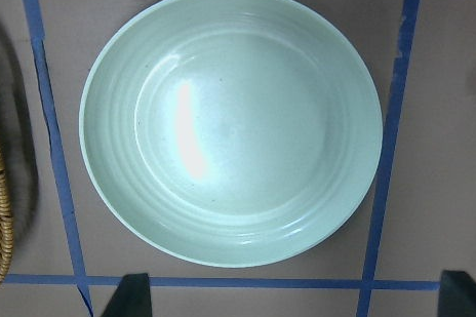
tip-to-plate at [229, 120] offset (m; positive means left and up and forward) = [+0.04, +0.03, +0.18]
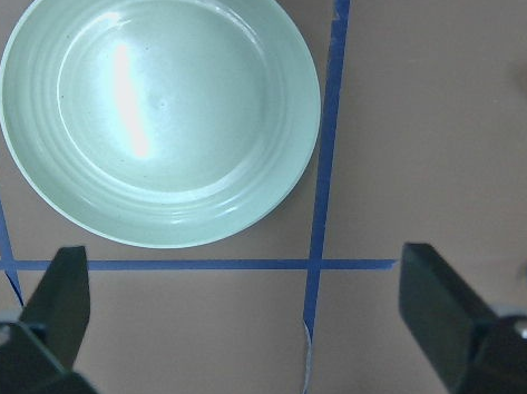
tip-to-glossy plate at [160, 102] offset (m; positive means left and up and forward) = [+0.04, +0.02, +0.18]
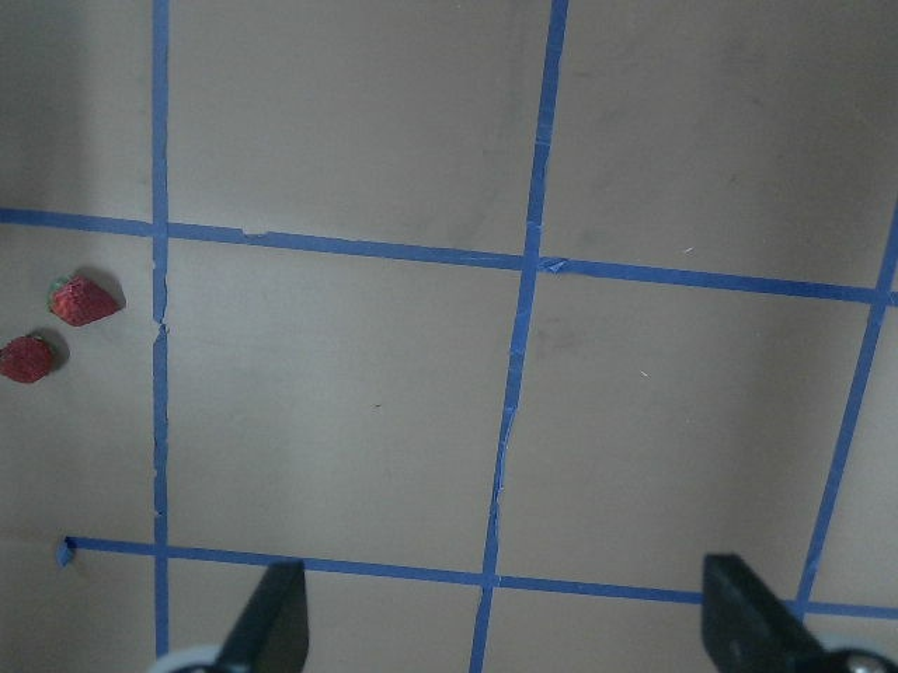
tip-to-strawberry at [79, 300] offset (m; positive means left and up and forward) = [+0.25, +0.06, +0.25]
